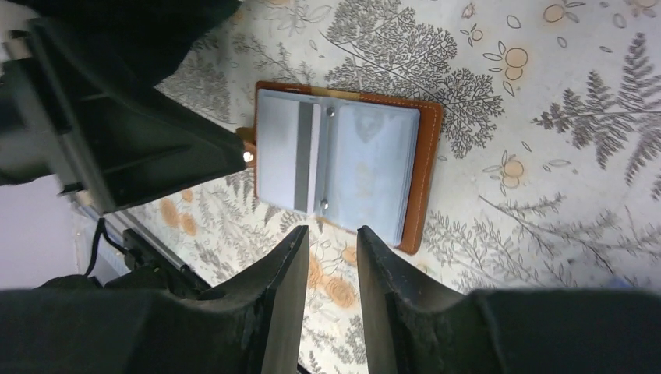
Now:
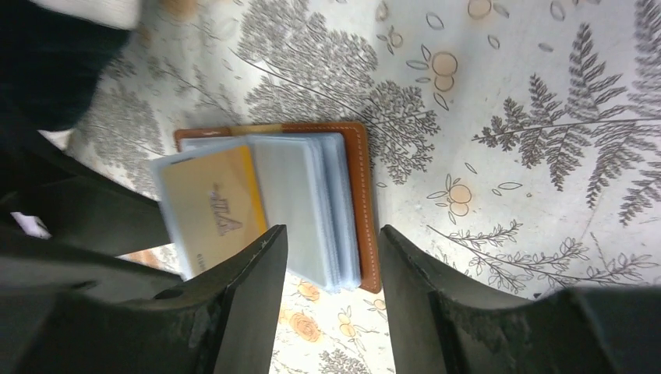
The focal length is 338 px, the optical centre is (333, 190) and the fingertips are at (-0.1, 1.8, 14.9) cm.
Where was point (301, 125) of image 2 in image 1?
[380, 97]
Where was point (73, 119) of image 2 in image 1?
[157, 80]
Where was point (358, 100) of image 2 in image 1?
[434, 83]
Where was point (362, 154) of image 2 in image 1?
[434, 131]
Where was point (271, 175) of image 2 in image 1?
[345, 140]
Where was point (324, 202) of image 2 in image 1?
[391, 169]
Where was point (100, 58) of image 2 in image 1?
[207, 25]
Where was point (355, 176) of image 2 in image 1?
[422, 149]
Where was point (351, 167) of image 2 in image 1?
[419, 142]
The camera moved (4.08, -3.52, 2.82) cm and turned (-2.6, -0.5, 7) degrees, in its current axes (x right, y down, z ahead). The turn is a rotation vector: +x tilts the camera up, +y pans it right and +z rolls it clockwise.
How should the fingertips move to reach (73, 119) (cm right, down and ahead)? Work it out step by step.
Match in image 1: (157, 80)
Lens distortion: small
With the camera's turn undone = (157, 80) rotated by (2.6, 0.5, -7) degrees = (145, 86)
Disparity in x = 145 - 73 = 72 px
Pixels from centre = 145 - 333 = -188 px
Depth = (focal length × move right - pixels from centre × move ahead) / disparity = (338 × 4.08 - (-188) × 2.82) / 72 = (1379.04 - (-530.16)) / 72 = 1909.2 / 72 = 26.5 cm
Right of the camera ≈ -20.7 cm
Down from the camera ≈ -5.7 cm
From the fingertips = (right, down, depth) - fingertips = (-20.7, -5.7, 26.5) - (-0.1, 1.8, 14.9) = (-20.6, -7.5, 11.6) cm
Is that point where the fingertips would close? no
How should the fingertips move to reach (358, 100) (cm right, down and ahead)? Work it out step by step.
Match in image 1: (434, 83)
Lens distortion: small
With the camera's turn undone = (434, 83) rotated by (2.6, 0.5, -7) degrees = (424, 54)
Disparity in x = 424 - 358 = 66 px
Pixels from centre = 424 - 333 = 91 px
Depth = (focal length × move right - pixels from centre × move ahead) / disparity = (338 × 4.08 - 91 × 2.82) / 66 = (1379.04 - 256.62) / 66 = 1122.42 / 66 = 17.0 cm
Right of the camera = (x - centre x) × depth / focal length = (358 - 333) × 17.0 / 338 = 1.3 cm
Down from the camera = (y - centre y) × depth / focal length = (100 - 190) × 17.0 / 338 = -4.5 cm
From the fingertips = (right, down, depth) - fingertips = (1.3, -4.5, 17.0) - (-0.1, 1.8, 14.9) = (1.4, -6.3, 2.1) cm
Is that point where the fingertips would close? no
